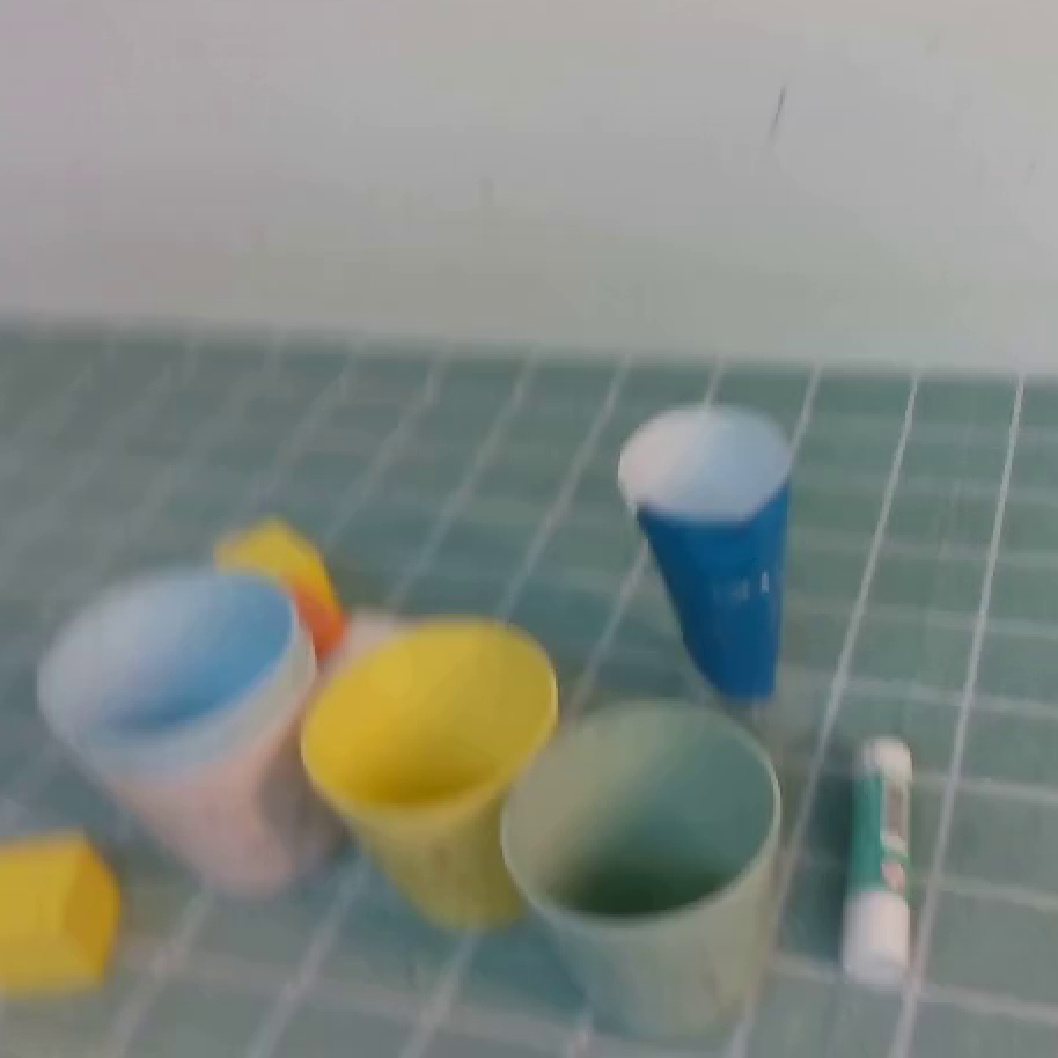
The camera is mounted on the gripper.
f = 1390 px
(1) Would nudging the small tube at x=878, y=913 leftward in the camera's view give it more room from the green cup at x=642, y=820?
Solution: no
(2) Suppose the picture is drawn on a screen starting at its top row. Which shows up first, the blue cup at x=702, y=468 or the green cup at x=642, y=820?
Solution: the blue cup
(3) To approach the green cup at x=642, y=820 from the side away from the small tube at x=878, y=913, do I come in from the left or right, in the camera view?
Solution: left
